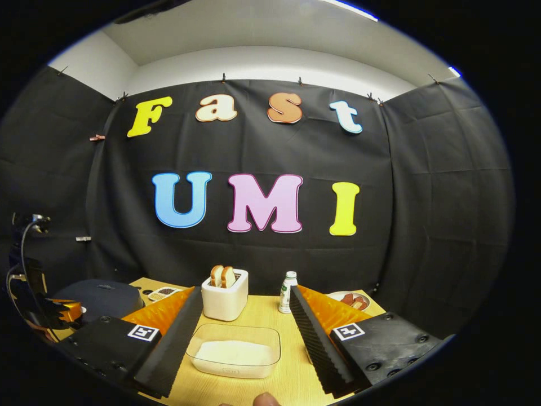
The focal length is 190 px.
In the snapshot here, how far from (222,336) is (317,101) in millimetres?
1434

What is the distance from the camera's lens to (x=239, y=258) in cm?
81.9

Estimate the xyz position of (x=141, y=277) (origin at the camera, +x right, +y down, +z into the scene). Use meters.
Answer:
(-0.699, 0.472, 0.731)

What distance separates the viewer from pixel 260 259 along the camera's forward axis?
830mm

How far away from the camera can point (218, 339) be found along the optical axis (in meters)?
0.382

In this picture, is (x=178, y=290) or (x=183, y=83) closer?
(x=178, y=290)

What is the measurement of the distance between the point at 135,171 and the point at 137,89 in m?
0.785

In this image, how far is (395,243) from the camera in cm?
87.4

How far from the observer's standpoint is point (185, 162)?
831mm

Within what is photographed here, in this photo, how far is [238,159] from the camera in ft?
2.851

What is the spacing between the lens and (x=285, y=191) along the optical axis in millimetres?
876

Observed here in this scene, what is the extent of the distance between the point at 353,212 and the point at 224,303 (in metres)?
0.793

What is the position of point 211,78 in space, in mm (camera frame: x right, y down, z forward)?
(-369, -994, 921)

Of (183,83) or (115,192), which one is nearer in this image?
(115,192)

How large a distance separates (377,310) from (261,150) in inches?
39.66

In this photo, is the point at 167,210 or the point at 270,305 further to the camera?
the point at 167,210

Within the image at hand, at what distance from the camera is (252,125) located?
0.900 m

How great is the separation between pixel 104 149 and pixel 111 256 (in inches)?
26.72

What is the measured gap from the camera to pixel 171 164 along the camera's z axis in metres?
0.812

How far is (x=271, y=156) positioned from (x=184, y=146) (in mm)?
465

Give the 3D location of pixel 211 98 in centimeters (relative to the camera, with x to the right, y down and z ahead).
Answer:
(-33.1, -73.1, 88.5)
